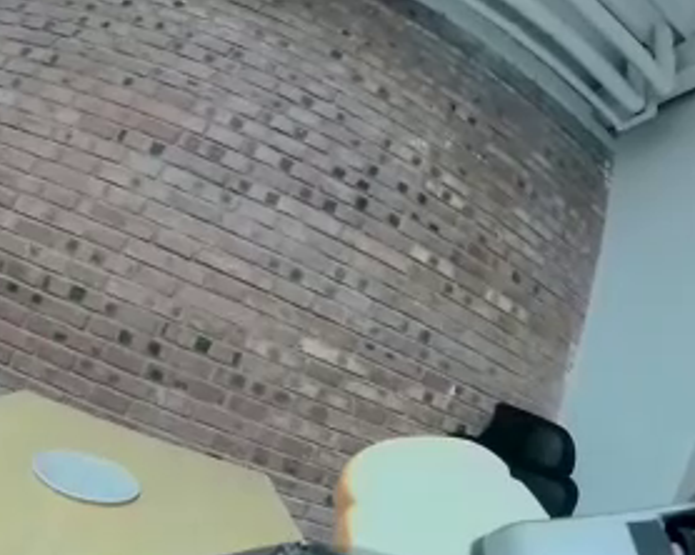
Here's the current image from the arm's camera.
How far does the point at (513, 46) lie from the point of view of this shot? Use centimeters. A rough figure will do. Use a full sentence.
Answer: Measured from the camera, the point at (513, 46) is 166 cm away.
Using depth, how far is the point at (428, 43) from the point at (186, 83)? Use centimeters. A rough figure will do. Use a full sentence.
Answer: A straight line from the point at (428, 43) to the point at (186, 83) would be 99 cm long.
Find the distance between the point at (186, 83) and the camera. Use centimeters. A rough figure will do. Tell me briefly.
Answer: The depth of the point at (186, 83) is 113 cm.
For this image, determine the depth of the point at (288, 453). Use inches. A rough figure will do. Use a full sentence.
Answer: The point at (288, 453) has a depth from the camera of 41 in.
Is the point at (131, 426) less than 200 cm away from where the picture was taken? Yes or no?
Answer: Yes
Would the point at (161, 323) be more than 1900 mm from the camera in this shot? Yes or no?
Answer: No
